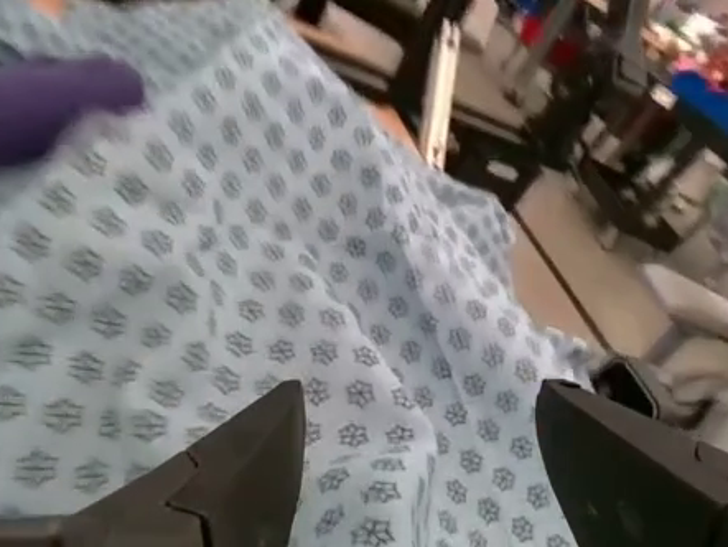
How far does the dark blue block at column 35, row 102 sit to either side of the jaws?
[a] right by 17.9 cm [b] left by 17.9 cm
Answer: [b]
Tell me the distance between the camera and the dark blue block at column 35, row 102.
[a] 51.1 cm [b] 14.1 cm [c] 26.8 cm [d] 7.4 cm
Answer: [c]
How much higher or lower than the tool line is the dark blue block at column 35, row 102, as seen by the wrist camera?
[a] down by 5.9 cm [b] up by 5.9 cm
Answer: [b]
